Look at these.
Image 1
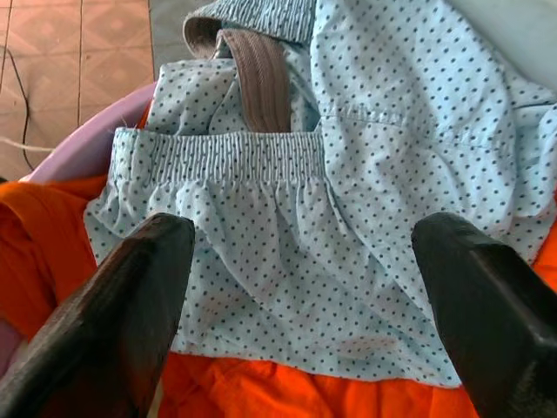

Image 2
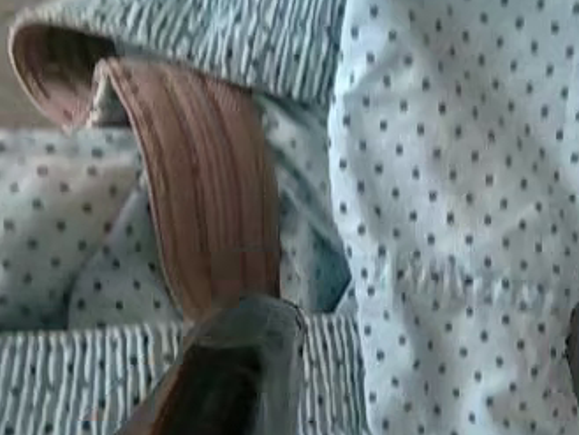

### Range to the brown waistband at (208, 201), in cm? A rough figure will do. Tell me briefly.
Close to 17 centimetres.

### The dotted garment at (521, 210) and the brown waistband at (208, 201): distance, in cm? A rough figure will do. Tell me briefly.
Estimated: 7 centimetres.

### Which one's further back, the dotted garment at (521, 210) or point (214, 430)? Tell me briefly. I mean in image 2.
The dotted garment at (521, 210) is farther.

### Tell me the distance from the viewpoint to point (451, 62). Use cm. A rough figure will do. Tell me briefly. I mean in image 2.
Depth: 16 centimetres.

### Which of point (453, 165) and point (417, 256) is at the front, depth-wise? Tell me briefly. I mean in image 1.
Point (417, 256) is closer to the camera.

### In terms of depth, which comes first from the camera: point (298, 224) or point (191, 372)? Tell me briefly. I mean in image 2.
That would be point (191, 372).

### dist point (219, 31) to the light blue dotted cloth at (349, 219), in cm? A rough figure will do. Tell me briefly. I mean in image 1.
The distance is about 13 centimetres.

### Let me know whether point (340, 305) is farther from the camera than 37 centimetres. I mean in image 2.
no

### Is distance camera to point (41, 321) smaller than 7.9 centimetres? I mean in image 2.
no

